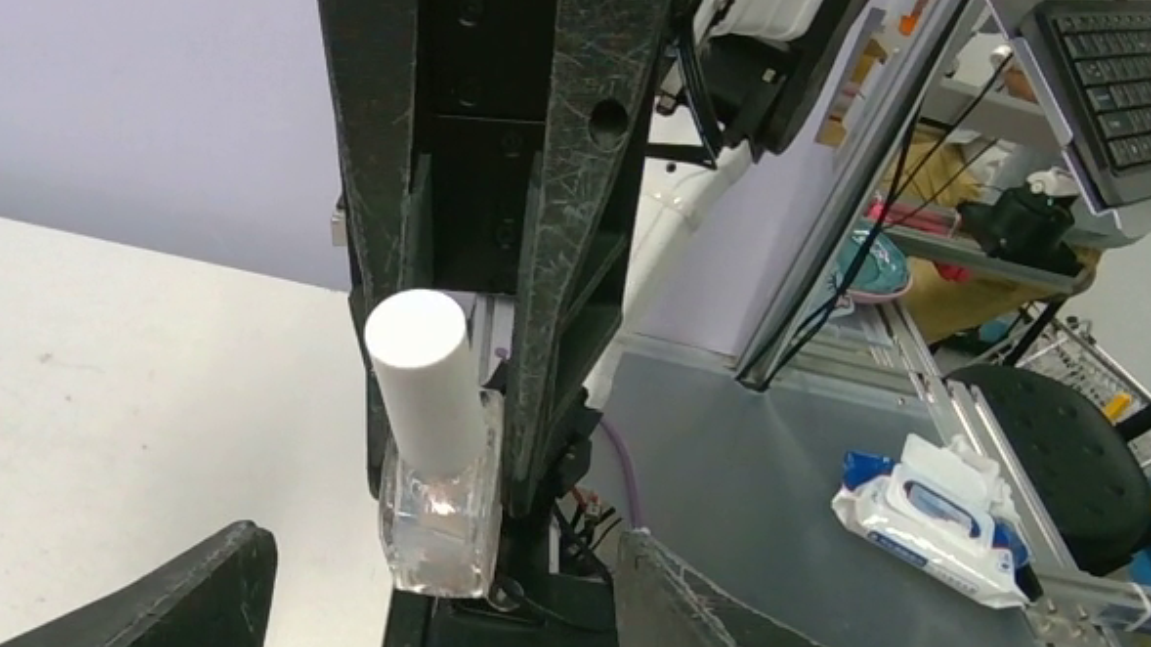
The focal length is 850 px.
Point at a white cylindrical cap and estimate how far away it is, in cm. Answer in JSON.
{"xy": [419, 321], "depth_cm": 12.7}
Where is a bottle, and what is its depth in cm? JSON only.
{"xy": [440, 472], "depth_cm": 14.7}
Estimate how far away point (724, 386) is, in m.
0.871
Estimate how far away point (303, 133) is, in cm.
78.7
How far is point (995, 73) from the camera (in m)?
0.693
